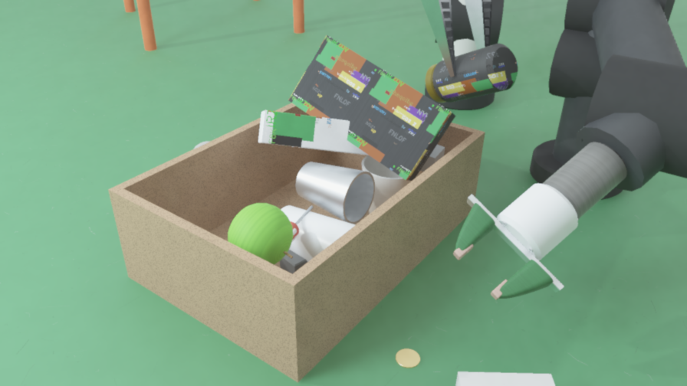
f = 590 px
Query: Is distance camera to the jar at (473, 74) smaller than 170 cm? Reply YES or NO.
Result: YES.
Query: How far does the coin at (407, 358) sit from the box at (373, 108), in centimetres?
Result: Approx. 30.3 cm.
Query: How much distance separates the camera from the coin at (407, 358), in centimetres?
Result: Approx. 58.6 cm.
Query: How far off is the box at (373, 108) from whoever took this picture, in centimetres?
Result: Approx. 72.3 cm.
